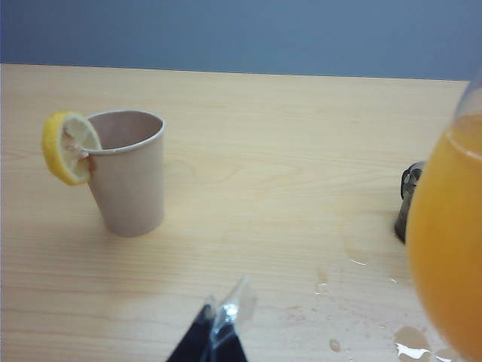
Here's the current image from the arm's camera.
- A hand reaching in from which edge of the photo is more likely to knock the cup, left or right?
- Left
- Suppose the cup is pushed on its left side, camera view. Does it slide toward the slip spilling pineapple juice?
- Yes
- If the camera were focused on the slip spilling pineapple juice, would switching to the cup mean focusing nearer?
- No
